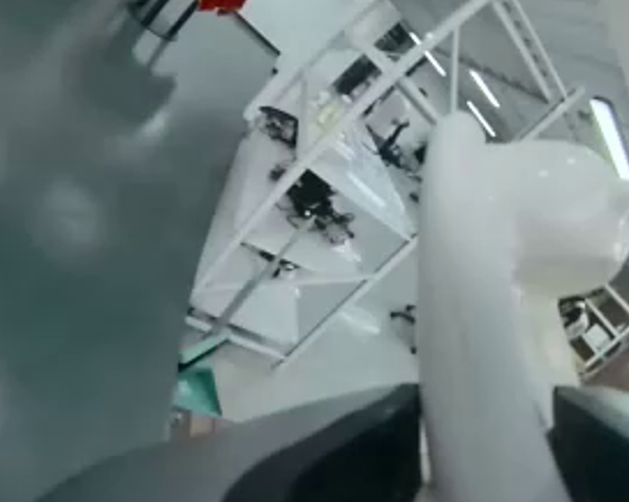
From where the camera stands, is the spot at pixel x=583, y=109 or the spot at pixel x=280, y=35 closer?
That would be the spot at pixel x=583, y=109.
How long would a straight line from the spot at pixel x=595, y=70 to the spot at pixel x=248, y=19 be?
Just about 4.97 metres.
Is the spot at pixel x=595, y=70 nearer to the camera than the spot at pixel x=248, y=19, or the other way round?
The spot at pixel x=595, y=70 is nearer the lens.
Roughly how far is the spot at pixel x=280, y=35 from the spot at pixel x=553, y=40 in the actual scene?
~4.27 metres
depth from camera for the spot at pixel x=331, y=297
Approximately 2.65 metres.
